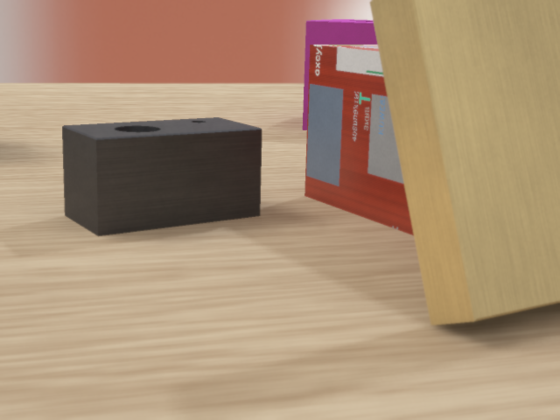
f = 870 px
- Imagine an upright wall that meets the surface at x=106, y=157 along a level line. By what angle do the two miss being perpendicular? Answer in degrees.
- 90°
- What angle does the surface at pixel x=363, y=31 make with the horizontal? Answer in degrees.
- 90°
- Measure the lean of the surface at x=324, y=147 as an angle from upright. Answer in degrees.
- 0°
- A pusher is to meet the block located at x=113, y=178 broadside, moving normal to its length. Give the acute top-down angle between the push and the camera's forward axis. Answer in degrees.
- 33°
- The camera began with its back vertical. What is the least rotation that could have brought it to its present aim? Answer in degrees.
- 13°
